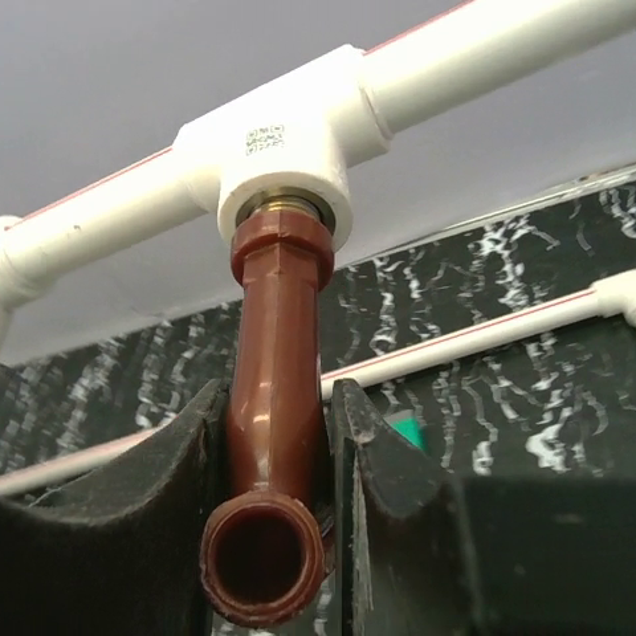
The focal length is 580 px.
Operator: Quick one: fingertip distance to the dark reddish-brown faucet in inches? Write numbers in words.
Robot: Two inches
